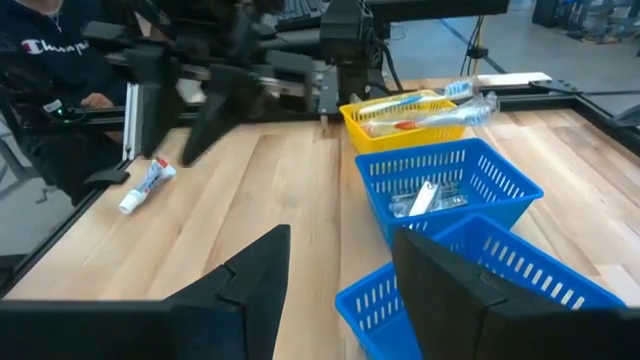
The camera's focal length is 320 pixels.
[request] Gripper yanks the white cap @ (132, 200) sideways, camera view: which way does it go, right or left?
[reply] Right.
[request] Suppose the white toothpaste tube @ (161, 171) gets nudged to the right in the picture; would it end up more centred?
[reply] Yes.
[request] If the white cap @ (132, 200) were knocked straight sideways toward the closer of the photo's left and right edges, which edge would it head for, left or right?
[reply] Left.
[request] If the gripper must move toward the white toothpaste tube, should it shift right or left in the camera image?
[reply] Left.
